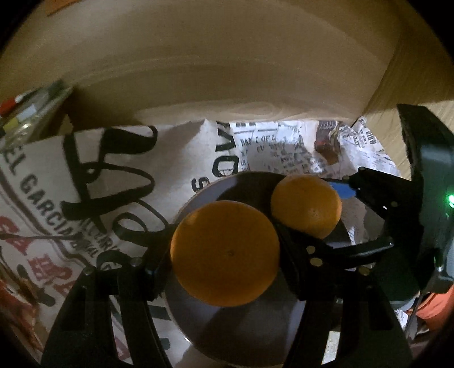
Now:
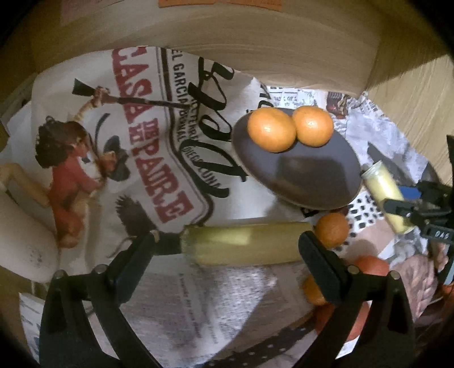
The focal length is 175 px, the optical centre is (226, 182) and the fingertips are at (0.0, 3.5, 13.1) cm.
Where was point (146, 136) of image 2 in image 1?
[48, 274]
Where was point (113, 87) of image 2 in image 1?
out of view
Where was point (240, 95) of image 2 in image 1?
[181, 158]
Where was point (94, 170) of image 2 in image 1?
out of view
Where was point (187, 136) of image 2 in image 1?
[102, 250]
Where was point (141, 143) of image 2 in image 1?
[47, 279]
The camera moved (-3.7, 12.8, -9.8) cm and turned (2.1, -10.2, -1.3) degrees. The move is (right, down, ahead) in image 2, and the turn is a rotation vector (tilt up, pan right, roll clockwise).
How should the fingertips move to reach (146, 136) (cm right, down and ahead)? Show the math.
Same point in image 1: (48, 274)
Lens distortion: too large to triangulate
Depth ≈ 18.5 cm
Right of the camera ≈ -9.4 cm
Down from the camera ≈ -5.4 cm
Offset = (right, down, depth) - fingertips = (-9.4, -5.4, 18.5) - (0.0, 3.5, 13.1) = (-9.4, -8.9, 5.4) cm
Between the fingers? no
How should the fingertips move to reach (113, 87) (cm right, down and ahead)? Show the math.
Same point in image 1: out of view, so can't triangulate
Depth ≈ 13.6 cm
Right of the camera ≈ -12.1 cm
Down from the camera ≈ -10.1 cm
Offset = (right, down, depth) - fingertips = (-12.1, -10.1, 13.6) - (0.0, 3.5, 13.1) = (-12.1, -13.6, 0.5) cm
Between the fingers? no
